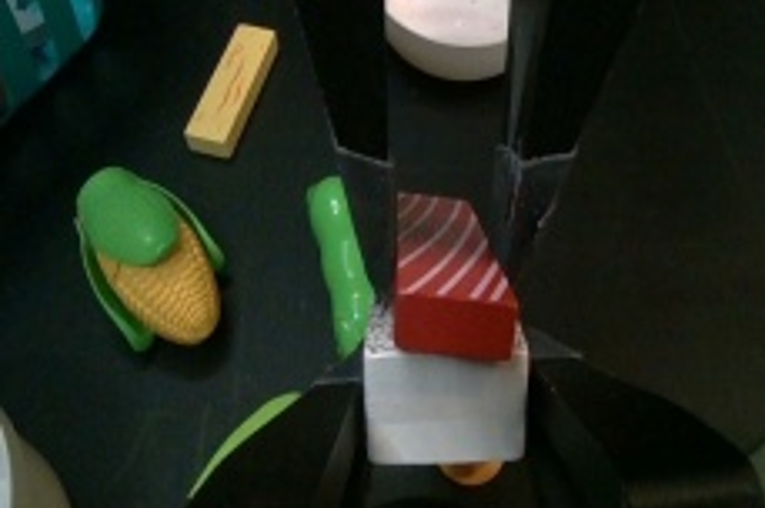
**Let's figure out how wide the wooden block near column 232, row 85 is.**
It's about 2.8 centimeters across.

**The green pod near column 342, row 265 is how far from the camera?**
23.4 centimeters or so.

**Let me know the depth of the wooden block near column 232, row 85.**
It's about 30.2 centimeters away.

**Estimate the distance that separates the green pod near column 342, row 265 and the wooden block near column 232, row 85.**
That's roughly 12.9 centimeters.

